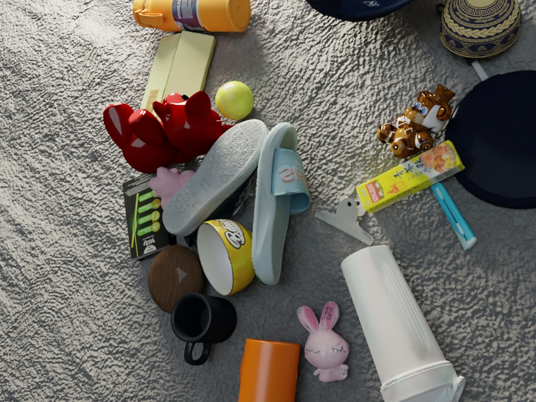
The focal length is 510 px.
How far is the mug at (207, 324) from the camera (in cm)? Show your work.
Endpoints: (198, 293), (198, 365)
Real span: about 11.0 cm
Span in the image = 365 - 293 = 72 px
Depth = focal length * real span / span in the image = 510 * 11.0 / 72 = 77.9 cm
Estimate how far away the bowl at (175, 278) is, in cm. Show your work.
Endpoints: (149, 292), (198, 260)
Real span: about 9.6 cm
Span in the image = sqrt((198 - 149)^2 + (292 - 260)^2) = 59 px
Depth = focal length * real span / span in the image = 510 * 9.6 / 59 = 83.0 cm
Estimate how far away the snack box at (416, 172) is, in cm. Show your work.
Endpoints: (360, 202), (457, 153)
Real span: about 15.5 cm
Span in the image = sqrt((457 - 360)^2 + (202 - 153)^2) = 109 px
Depth = focal length * real span / span in the image = 510 * 15.5 / 109 = 72.5 cm
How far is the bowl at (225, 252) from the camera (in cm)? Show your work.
Endpoints: (225, 219), (225, 295)
Real span: about 11.8 cm
Span in the image = 295 - 219 = 76 px
Depth = focal length * real span / span in the image = 510 * 11.8 / 76 = 79.2 cm
